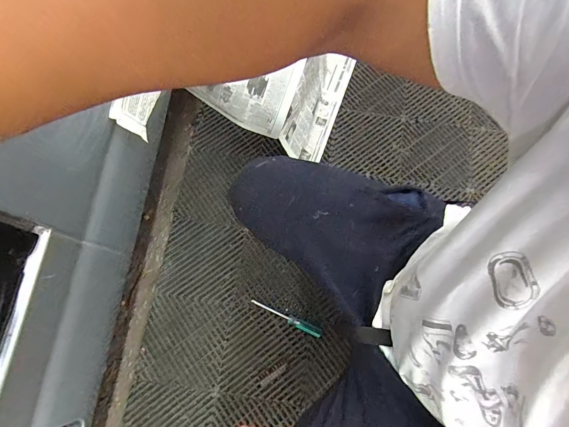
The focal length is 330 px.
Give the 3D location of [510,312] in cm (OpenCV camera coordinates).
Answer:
(17.0, 7.4, 25.0)

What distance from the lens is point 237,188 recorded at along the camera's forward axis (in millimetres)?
570

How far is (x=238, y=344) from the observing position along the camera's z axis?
32.19 inches

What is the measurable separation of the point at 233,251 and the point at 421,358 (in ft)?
1.868

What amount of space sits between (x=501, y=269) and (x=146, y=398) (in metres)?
0.823

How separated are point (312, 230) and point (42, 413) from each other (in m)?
0.456

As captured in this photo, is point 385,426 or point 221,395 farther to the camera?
point 221,395

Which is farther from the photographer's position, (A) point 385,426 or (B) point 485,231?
(A) point 385,426

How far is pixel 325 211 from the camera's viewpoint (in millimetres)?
545

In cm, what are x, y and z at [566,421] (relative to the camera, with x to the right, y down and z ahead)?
(19.0, 14.0, 22.3)

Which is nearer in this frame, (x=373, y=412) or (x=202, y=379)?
(x=373, y=412)

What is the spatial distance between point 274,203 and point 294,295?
0.366 metres

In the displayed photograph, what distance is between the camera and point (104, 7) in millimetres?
118

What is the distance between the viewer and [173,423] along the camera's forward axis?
0.769 m

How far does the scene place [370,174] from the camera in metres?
0.946

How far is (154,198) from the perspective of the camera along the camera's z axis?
0.911m

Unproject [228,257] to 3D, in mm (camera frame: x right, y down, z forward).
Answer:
(-148, 117, 874)

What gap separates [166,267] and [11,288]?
1.719ft

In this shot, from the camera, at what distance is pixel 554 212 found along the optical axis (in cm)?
20.1

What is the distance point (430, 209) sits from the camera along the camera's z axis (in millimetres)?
545

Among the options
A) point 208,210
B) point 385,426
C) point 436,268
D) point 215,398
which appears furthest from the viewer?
point 208,210

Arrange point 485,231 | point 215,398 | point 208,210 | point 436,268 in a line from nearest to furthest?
point 485,231
point 436,268
point 215,398
point 208,210

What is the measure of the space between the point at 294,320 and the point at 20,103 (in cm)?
77.0
